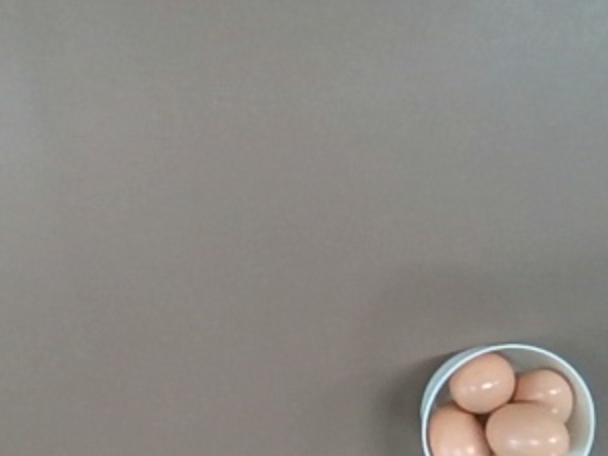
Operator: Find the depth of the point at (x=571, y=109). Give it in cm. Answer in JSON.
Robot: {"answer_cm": 57.5}
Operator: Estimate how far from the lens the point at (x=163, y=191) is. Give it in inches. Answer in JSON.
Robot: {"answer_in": 21.4}
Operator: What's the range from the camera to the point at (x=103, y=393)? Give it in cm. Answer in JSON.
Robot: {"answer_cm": 55.2}
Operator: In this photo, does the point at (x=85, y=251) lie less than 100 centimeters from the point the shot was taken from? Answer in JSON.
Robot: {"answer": true}
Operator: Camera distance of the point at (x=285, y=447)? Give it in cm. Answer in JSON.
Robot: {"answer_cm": 57.2}
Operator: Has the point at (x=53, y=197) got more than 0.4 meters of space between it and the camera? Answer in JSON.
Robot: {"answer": true}
